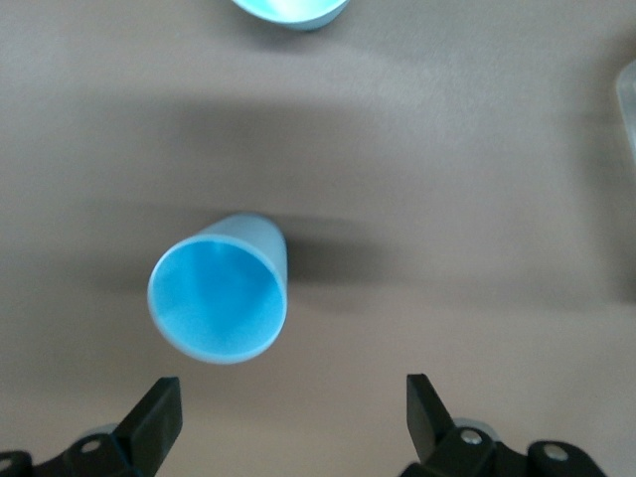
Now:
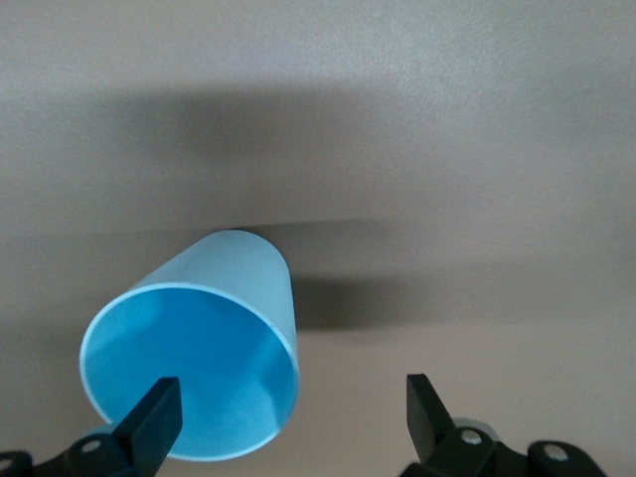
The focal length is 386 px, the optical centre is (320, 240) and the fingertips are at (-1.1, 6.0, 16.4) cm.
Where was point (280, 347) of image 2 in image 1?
[277, 291]
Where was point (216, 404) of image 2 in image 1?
[228, 325]
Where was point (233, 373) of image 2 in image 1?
[241, 308]
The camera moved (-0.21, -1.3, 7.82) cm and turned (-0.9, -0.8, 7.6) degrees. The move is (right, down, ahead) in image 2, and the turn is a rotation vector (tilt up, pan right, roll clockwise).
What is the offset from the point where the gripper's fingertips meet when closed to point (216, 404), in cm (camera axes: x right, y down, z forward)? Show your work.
Match in image 1: (228, 325)
Lens distortion: small
Corrected for the turn = (228, 325) rotated by (0.9, 0.8, -7.6) degrees = (246, 329)
Parallax in y = 329 - 404 = -75 px
Pixels from centre = 329 - 240 = 89 px
Depth = (focal length × move down - pixels from centre × move ahead) / parallax = (386 × (-1.3) - 89 × 7.82) / (-75) = (-501.8 - 695.98) / (-75) = -1197.78 / (-75) = 16.0 cm
Right of the camera = (x - centre x) × depth / focal length = (216 - 320) × 16.0 / 386 = -4.3 cm
Down from the camera = (y - centre y) × depth / focal length = (404 - 240) × 16.0 / 386 = 6.8 cm
Offset = (right, down, depth) - fingertips = (-4.3, 6.8, 16.0) - (-1.1, 6.0, 16.4) = (-3.2, 0.8, -0.4) cm
Is that point where the fingertips would close? maybe
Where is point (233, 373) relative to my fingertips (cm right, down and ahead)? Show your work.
Match in image 1: (241, 308)
Lens distortion: small
Corrected for the turn = (241, 308) rotated by (0.9, 0.8, -7.6) degrees = (256, 311)
Parallax in y = 311 - 373 = -62 px
Pixels from centre = 311 - 240 = 71 px
Depth = (focal length × move down - pixels from centre × move ahead) / parallax = (386 × (-1.3) - 71 × 7.82) / (-62) = (-501.8 - 555.22) / (-62) = -1057.02 / (-62) = 17.0 cm
Right of the camera = (x - centre x) × depth / focal length = (233 - 320) × 17.0 / 386 = -3.8 cm
Down from the camera = (y - centre y) × depth / focal length = (373 - 240) × 17.0 / 386 = 5.9 cm
Offset = (right, down, depth) - fingertips = (-3.8, 5.9, 17.0) - (-1.1, 6.0, 16.4) = (-2.7, -0.1, 0.6) cm
Is that point where the fingertips would close? maybe
